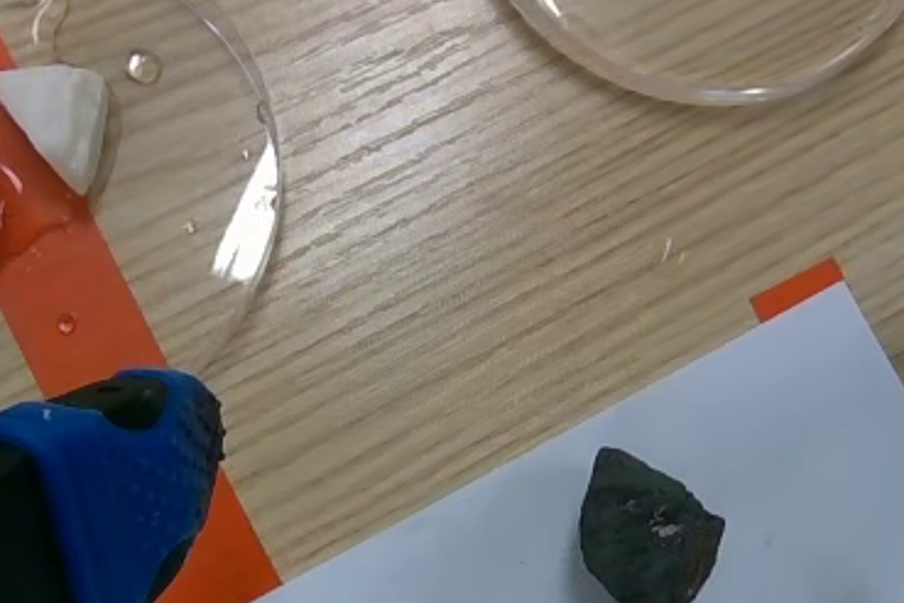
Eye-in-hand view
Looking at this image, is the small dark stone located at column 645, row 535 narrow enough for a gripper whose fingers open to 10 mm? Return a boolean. False
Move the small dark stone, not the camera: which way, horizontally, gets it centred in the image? Left
